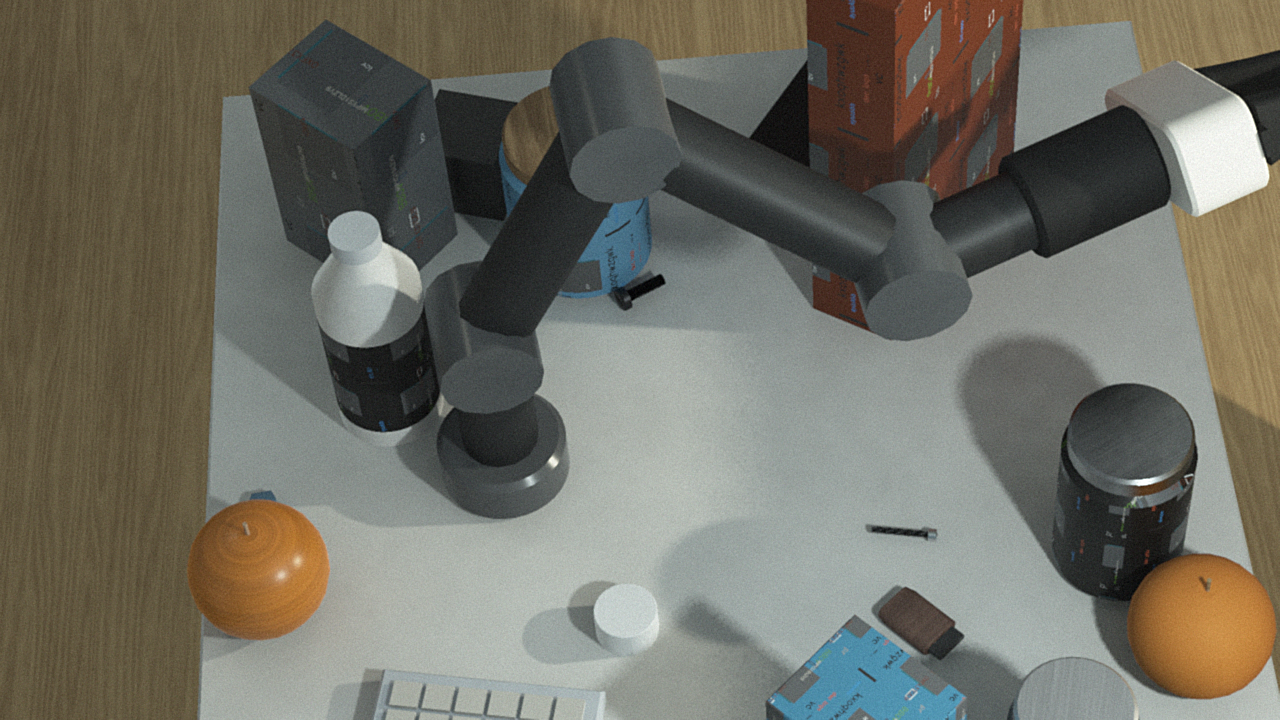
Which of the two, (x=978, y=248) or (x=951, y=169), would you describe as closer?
(x=978, y=248)

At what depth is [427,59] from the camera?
289.6 centimetres

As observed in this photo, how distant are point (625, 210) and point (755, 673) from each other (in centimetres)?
30.7

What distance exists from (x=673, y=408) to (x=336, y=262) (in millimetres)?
240

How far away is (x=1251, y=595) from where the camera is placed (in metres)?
1.590

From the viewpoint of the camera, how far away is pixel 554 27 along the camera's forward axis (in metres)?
2.911

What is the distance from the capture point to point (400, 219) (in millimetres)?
1805

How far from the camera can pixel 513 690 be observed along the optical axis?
5.403ft

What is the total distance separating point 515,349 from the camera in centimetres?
161.4

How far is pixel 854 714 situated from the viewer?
1.493 metres

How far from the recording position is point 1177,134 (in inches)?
60.30

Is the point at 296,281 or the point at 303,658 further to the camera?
the point at 296,281

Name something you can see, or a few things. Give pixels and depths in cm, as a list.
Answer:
- bottle (376, 335): 168.5 cm
- jar (1123, 488): 158.2 cm

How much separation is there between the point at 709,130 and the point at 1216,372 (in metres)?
1.189

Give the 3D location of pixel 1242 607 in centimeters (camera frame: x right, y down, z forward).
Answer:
(33.1, 13.6, 158.3)

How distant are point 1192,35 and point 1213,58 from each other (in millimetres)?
36

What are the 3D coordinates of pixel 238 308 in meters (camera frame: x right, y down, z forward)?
(-0.257, -0.033, 1.846)
